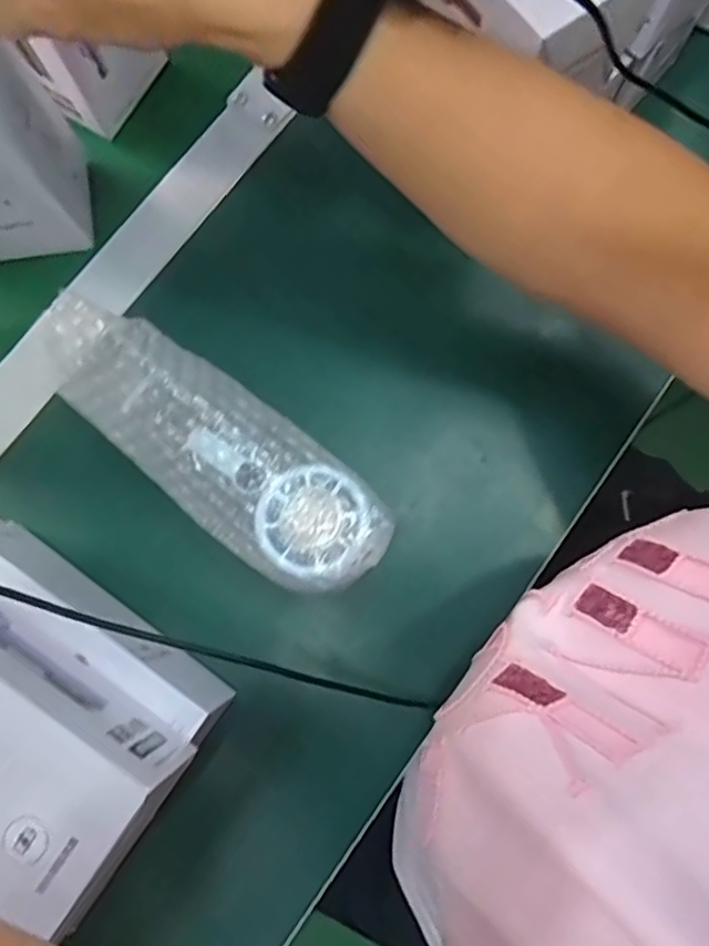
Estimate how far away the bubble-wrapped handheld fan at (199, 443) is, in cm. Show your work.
Edges: (44, 316), (369, 571)
Physical span ≈ 20.5 cm
Span in pixels = √((369 - 44)² + (571 - 316)²) = 413 px
Focal length ≈ 670 px
Depth = focal length × physical span / span in pixels = 670 × 20.5 / 413 = 33.3 cm
